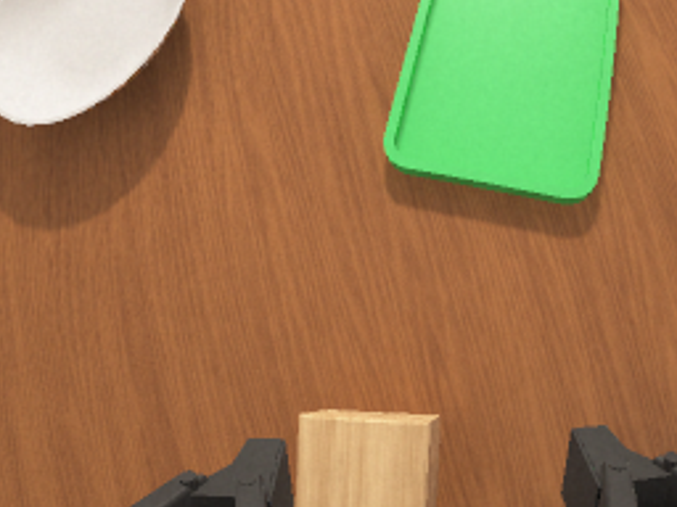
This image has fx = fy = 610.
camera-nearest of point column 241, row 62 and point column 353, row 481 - point column 353, row 481
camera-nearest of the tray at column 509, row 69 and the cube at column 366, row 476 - the cube
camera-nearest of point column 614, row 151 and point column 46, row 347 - point column 614, row 151
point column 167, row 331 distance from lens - 0.322 meters
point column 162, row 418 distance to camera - 0.313 meters
